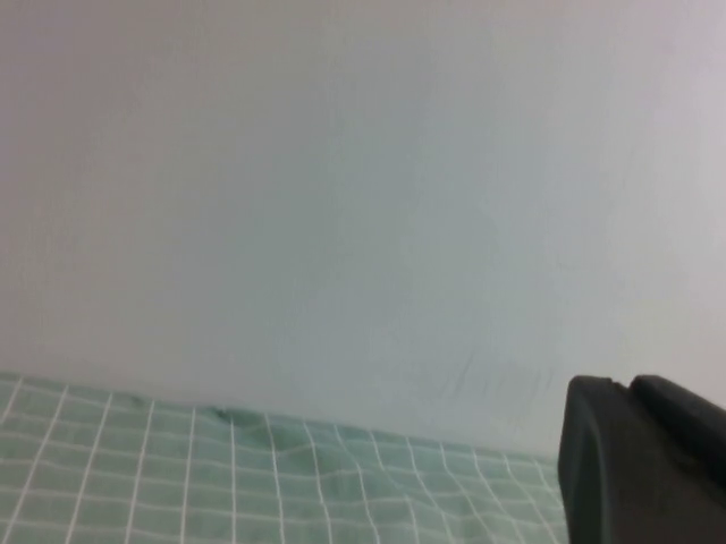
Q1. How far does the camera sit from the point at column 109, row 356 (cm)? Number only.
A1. 78.2

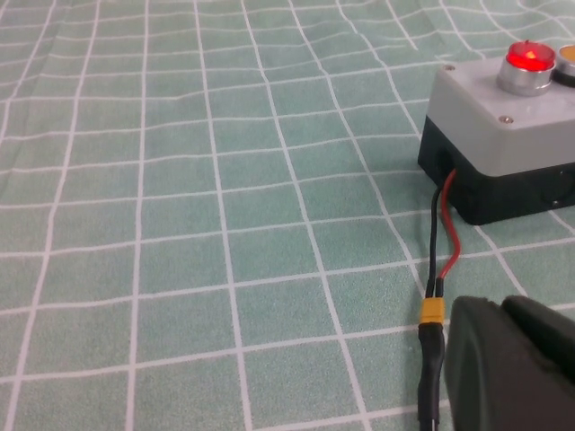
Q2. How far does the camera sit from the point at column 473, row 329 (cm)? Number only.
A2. 9.7

